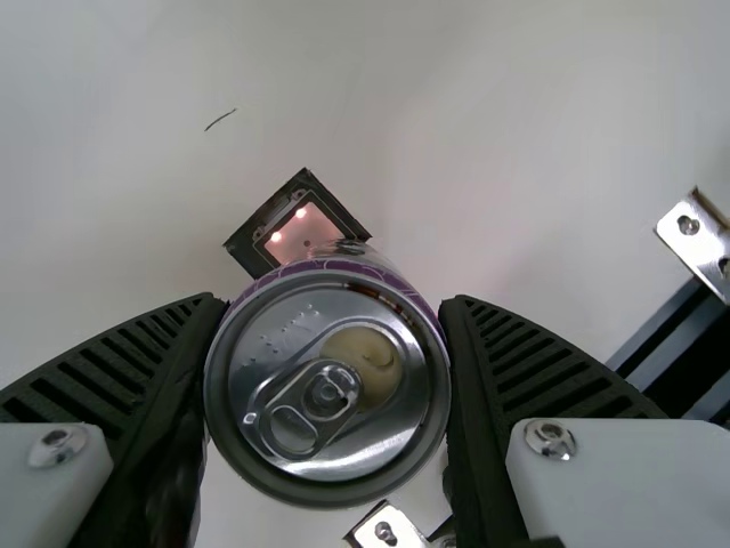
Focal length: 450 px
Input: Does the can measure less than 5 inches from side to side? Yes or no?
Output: Yes
